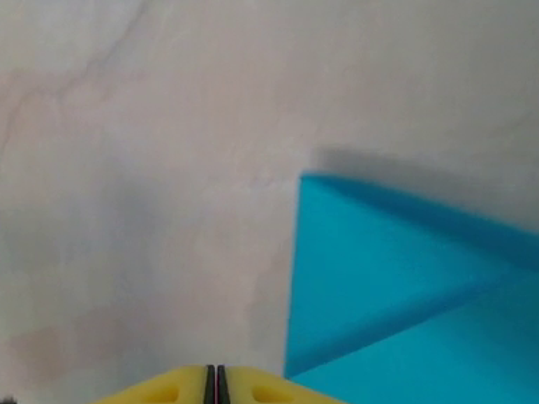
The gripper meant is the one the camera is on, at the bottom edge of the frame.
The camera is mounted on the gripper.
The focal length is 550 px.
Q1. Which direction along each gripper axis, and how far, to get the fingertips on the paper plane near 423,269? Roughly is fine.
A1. That's 5 cm to the right, 0 cm up and 3 cm forward.

